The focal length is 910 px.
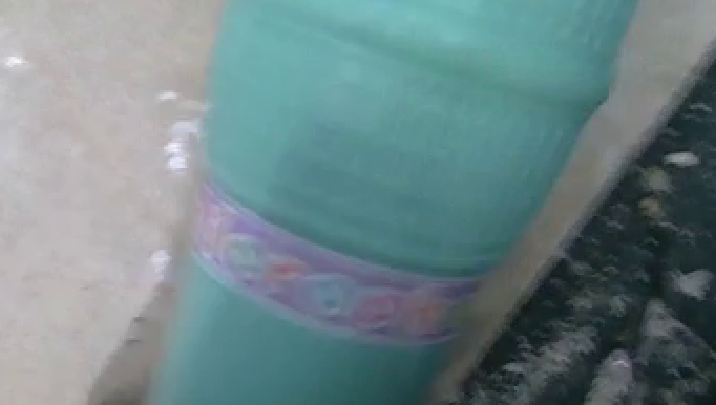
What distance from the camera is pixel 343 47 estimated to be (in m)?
0.101

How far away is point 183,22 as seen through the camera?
13.4 cm

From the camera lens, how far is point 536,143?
10.7cm

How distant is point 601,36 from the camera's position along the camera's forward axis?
104mm

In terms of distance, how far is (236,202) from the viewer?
11.2cm

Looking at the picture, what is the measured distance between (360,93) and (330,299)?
2.6 cm

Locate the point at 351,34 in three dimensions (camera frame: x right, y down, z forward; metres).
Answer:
(-0.001, -0.018, 0.100)

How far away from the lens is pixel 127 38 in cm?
13.5

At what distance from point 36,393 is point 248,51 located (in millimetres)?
75

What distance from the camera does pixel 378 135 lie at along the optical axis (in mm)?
103

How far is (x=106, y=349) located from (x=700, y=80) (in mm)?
98

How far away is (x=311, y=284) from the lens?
111mm

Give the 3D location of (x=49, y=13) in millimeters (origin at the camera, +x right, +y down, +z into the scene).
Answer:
(-46, -28, 135)

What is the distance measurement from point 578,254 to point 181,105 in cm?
6.3

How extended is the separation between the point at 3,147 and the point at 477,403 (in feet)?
0.277

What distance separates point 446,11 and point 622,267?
0.185 ft

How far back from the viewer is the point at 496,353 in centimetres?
13.9

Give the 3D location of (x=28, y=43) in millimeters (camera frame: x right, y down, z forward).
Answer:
(-50, -24, 136)
